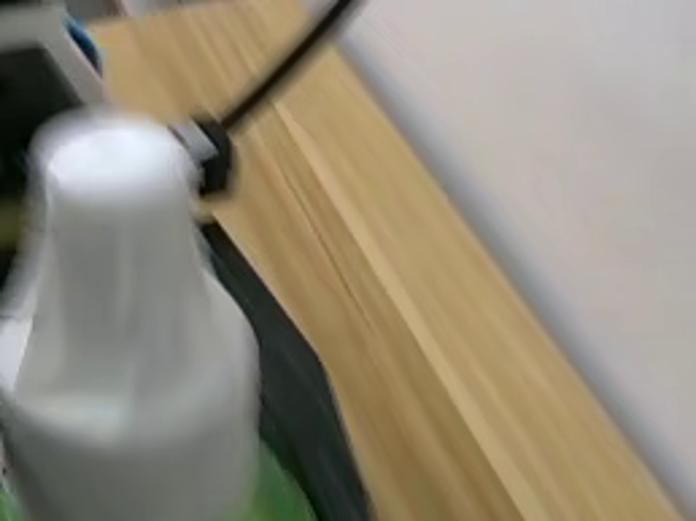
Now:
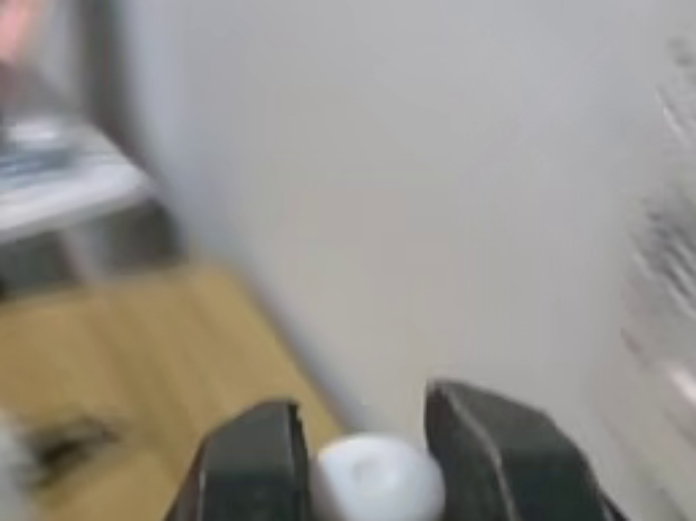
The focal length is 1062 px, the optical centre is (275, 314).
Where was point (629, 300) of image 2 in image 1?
out of view
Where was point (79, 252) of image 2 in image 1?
out of view
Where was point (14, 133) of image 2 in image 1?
out of view
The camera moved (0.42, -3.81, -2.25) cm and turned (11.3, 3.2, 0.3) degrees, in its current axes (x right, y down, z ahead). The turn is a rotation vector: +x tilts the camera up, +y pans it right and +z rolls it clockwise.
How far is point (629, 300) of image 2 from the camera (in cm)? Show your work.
Match in image 1: out of view, so can't triangulate
Depth by eye ≈ 26.9 cm
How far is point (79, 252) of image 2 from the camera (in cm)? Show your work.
Match in image 1: out of view, so can't triangulate
Depth by eye ≈ 82.9 cm
